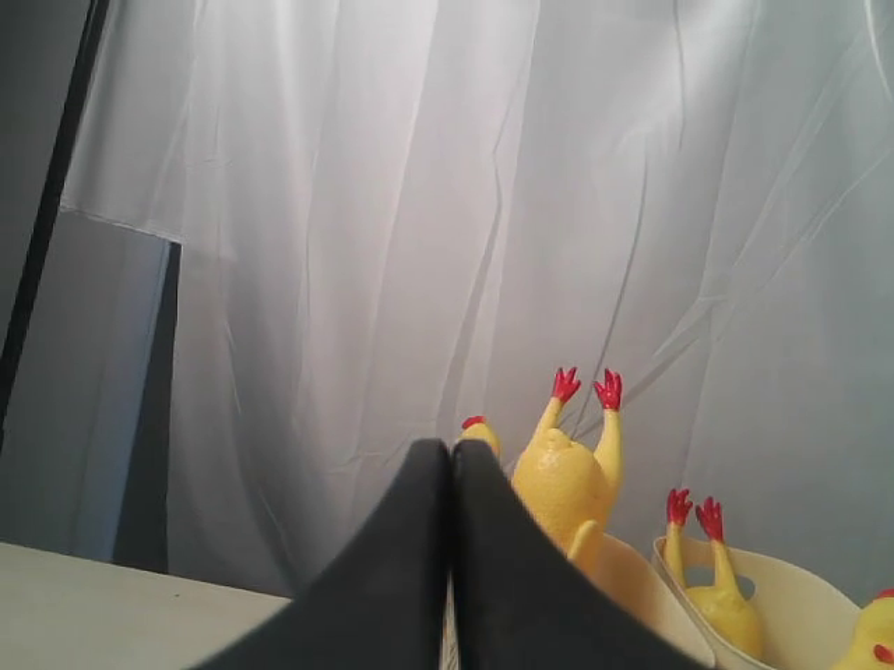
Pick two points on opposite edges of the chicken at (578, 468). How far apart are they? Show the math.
True span ≈ 9.1 cm
Edge pixels: (523, 453), (621, 481)
Apparent span = sqrt((621 - 523)^2 + (481 - 453)^2) = 102 px
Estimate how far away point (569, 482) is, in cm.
55.5
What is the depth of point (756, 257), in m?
0.835
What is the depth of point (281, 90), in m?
0.823
